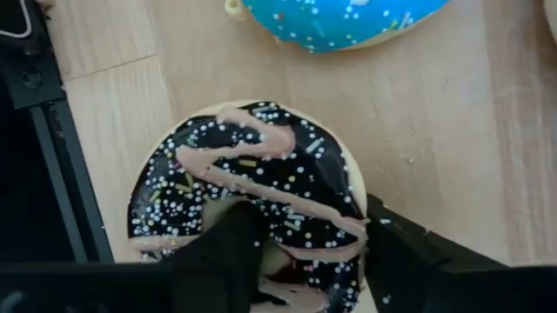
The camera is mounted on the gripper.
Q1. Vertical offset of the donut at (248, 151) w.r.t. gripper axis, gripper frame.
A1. up by 3 cm

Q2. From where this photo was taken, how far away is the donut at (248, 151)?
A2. ~8 cm

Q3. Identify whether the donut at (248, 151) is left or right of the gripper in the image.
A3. left

